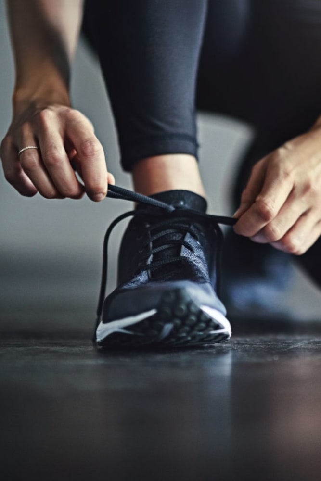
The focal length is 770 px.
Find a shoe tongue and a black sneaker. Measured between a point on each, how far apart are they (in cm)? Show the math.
Shoe tongue: at (175, 249), depth ≈ 66.7 cm
Black sneaker: at (165, 275), depth ≈ 63.2 cm
Offset across the image ≈ 2.2 cm
Depth offset = 66.7 − 63.2 = 3.5 cm
Distance = √(offset across the image² + depth offset²) = √(2.2² + 3.5²) = 4.1 cm
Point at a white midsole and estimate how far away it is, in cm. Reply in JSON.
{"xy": [141, 317], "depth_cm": 57.9}
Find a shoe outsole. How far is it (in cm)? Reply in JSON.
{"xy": [172, 326], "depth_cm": 57.8}
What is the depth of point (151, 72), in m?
0.73
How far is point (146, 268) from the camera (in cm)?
64.4
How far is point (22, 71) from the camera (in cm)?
76.0
